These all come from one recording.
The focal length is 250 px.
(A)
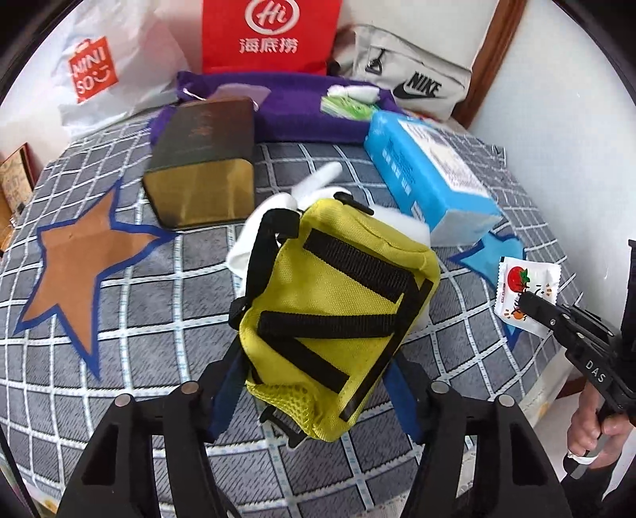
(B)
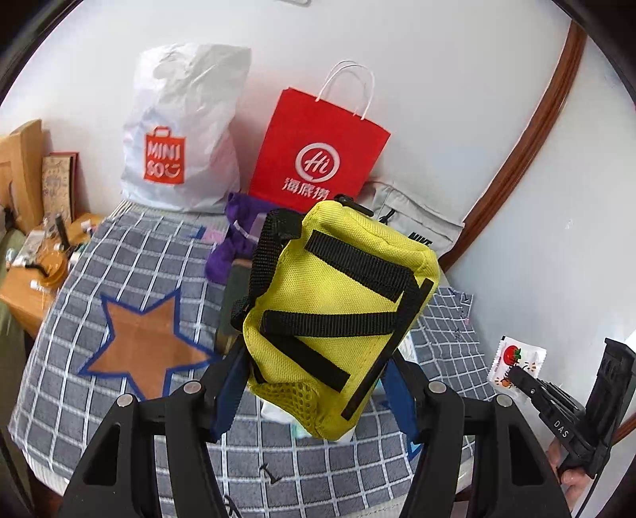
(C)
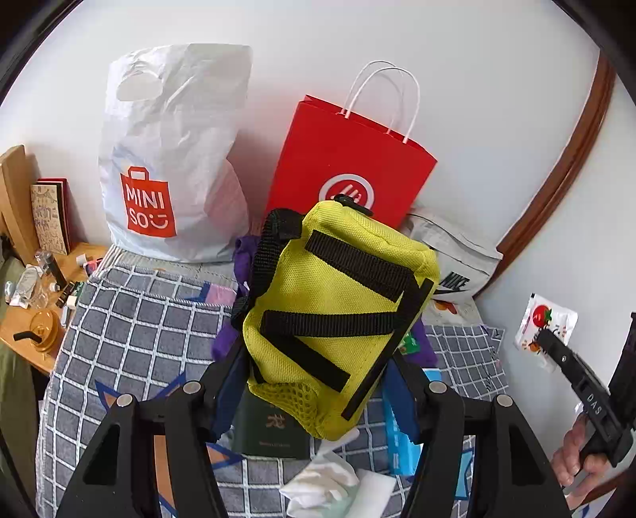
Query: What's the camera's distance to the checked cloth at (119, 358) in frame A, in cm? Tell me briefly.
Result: That's 11.4 cm.
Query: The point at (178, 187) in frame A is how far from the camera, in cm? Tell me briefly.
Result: It's 13.6 cm away.
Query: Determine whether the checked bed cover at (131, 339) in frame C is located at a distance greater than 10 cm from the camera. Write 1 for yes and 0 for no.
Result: 1
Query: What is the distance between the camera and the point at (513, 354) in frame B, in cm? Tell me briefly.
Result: Estimated at 19.1 cm.
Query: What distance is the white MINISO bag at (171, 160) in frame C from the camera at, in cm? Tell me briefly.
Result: Estimated at 20.6 cm.
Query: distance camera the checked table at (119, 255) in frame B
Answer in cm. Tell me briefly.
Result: Looks like 30.0 cm.
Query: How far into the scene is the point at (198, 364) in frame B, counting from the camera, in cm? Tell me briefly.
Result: I'd estimate 26.6 cm.
